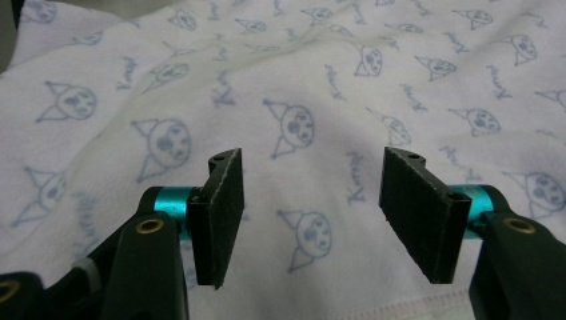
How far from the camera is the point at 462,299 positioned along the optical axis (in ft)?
0.400

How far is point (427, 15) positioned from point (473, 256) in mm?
210

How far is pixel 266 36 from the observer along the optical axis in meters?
0.244

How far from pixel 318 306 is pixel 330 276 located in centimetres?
1.4

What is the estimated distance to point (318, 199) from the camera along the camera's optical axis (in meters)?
0.155

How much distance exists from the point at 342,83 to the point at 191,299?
15.4 centimetres

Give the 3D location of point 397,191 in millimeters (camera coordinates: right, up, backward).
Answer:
(38, -10, -95)

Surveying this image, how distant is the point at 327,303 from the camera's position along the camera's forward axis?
12.7cm

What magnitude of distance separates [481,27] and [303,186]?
0.197 m

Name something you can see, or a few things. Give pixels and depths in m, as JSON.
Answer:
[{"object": "cloth", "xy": [334, 86], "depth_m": 0.191}]

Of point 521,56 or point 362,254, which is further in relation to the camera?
point 521,56

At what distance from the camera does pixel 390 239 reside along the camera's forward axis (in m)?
0.140

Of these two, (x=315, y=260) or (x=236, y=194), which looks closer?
(x=236, y=194)

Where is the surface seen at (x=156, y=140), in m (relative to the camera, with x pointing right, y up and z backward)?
(-0.072, 0.011, -0.167)

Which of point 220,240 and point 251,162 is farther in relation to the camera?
point 251,162

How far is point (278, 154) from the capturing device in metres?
0.169

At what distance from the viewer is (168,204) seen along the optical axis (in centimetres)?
7.5

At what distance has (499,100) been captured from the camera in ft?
0.587
